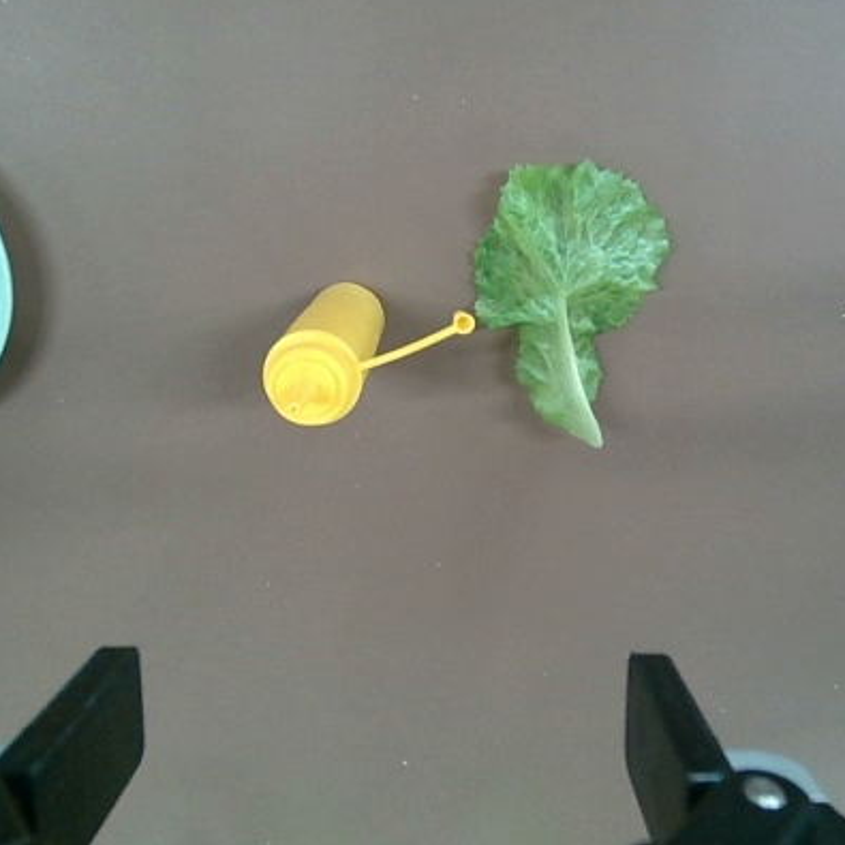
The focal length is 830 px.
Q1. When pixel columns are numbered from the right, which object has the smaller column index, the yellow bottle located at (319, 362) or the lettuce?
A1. the lettuce

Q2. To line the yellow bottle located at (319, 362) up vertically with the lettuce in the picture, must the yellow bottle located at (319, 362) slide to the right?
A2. yes

